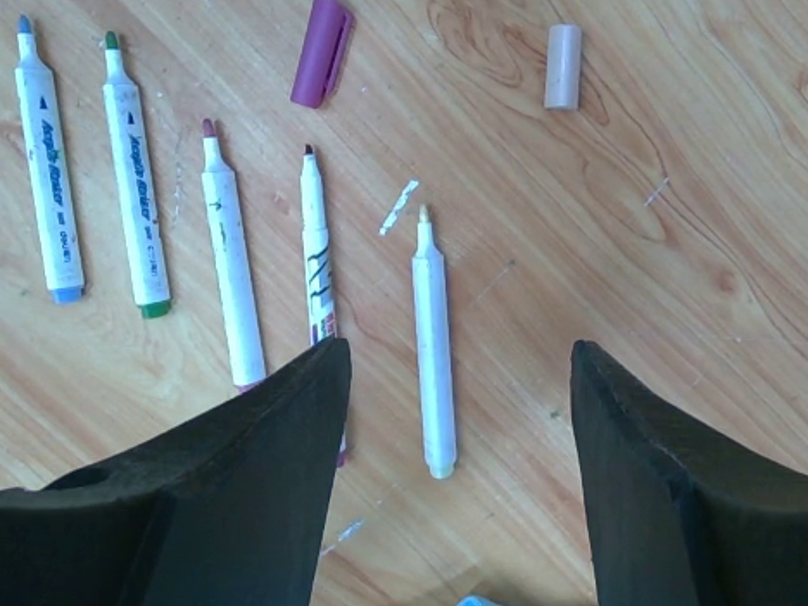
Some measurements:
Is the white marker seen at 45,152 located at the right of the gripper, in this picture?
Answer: No.
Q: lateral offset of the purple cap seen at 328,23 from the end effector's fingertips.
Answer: 0.053 m to the left.
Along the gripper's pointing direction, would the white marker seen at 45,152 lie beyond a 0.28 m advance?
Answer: No.
